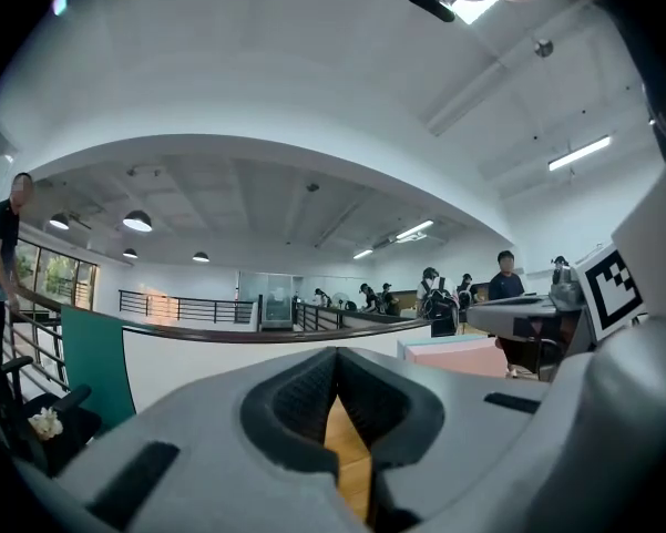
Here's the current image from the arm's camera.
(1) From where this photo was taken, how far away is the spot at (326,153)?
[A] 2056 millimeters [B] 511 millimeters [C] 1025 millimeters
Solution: C
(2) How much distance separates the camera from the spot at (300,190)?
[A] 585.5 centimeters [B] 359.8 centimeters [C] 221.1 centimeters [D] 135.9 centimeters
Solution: B
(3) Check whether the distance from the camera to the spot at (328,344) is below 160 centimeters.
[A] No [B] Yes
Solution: B
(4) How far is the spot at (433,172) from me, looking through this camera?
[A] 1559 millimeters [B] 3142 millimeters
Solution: A
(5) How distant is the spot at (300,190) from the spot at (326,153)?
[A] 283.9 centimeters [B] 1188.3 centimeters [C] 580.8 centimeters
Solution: A
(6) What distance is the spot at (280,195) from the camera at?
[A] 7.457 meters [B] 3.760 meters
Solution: B
